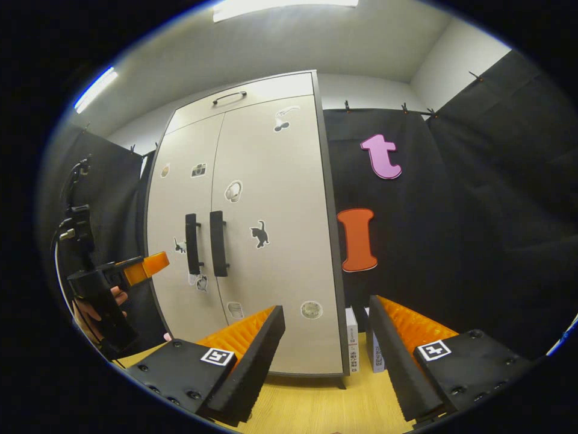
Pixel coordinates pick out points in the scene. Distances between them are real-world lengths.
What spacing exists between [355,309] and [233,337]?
84.9 cm

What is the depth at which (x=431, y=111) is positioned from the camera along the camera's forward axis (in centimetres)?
81.1

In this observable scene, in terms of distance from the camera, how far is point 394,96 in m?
1.354

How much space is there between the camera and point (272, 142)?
396 millimetres

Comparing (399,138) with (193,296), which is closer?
(193,296)

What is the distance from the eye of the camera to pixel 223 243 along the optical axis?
34.9 centimetres

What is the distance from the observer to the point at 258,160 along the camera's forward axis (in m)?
0.393

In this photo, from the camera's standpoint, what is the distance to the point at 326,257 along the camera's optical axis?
334 mm

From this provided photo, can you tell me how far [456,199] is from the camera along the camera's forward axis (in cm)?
70.2

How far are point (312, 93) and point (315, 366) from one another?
29.96 inches

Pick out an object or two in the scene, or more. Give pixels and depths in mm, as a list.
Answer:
- cabinet (271,241): 357 mm

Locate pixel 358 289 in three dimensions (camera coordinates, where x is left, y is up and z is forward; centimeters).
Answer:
(-30.3, -36.9, 76.9)

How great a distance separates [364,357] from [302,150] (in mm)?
828

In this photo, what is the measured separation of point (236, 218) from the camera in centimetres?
37.9

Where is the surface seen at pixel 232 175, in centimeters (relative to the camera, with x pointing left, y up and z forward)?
(12.5, 10.2, 39.9)

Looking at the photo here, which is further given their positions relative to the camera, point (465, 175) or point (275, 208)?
point (465, 175)

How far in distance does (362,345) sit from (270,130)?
94.1 cm

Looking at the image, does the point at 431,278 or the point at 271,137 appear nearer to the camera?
the point at 271,137
